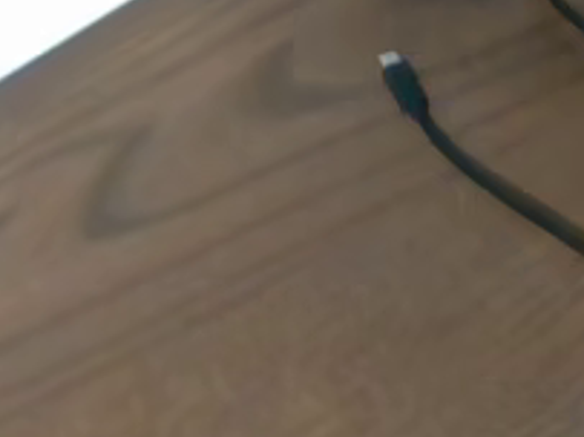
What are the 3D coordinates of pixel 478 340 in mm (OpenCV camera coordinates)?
(72, 47, 351)

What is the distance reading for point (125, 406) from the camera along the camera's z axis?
393 mm

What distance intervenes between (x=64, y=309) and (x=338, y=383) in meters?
0.130

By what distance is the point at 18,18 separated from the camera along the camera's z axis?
43.3 cm

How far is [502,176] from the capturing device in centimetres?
36.7

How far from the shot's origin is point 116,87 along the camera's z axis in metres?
0.443

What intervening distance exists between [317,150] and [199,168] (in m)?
0.054

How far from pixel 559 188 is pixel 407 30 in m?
0.098

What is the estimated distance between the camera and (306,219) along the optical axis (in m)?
0.390

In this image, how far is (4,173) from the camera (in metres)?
0.449

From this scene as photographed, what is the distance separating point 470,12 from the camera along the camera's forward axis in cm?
39.3

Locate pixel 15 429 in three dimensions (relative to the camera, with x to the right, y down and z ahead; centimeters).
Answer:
(-11.6, 9.0, 40.7)

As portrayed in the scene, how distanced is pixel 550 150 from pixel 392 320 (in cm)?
9.2

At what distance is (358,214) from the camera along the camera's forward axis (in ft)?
1.257

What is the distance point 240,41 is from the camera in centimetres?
42.8

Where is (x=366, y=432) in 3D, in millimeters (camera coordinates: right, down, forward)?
(30, 82, 356)
